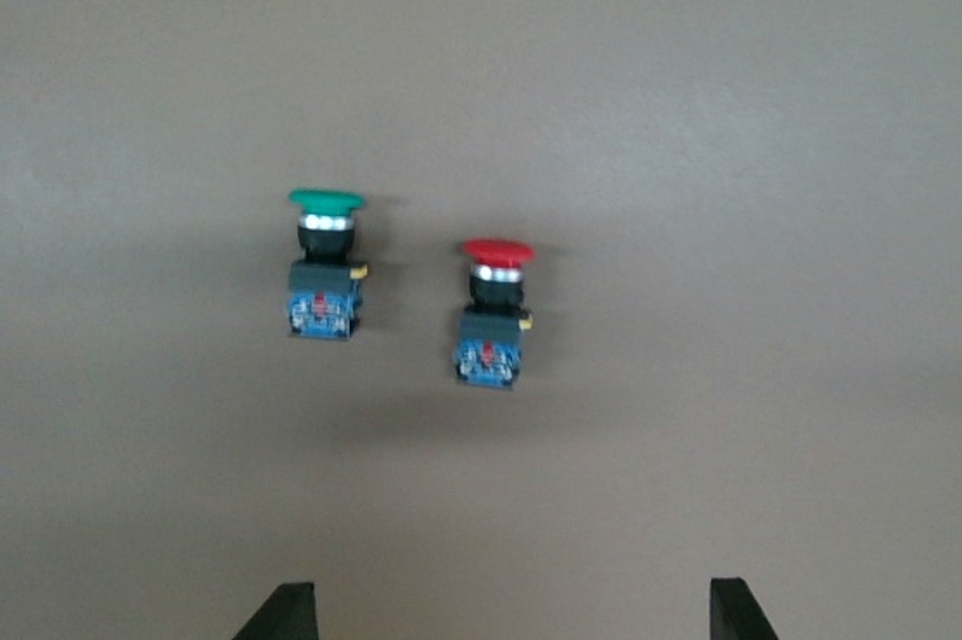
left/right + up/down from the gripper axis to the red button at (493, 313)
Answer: You'd move 2.2 centimetres to the left and 5.5 centimetres up.
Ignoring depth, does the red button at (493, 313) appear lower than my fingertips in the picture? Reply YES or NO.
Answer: NO.
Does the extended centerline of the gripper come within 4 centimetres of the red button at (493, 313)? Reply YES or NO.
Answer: NO
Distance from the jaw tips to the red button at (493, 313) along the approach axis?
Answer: 21.1 centimetres in the pointing direction.
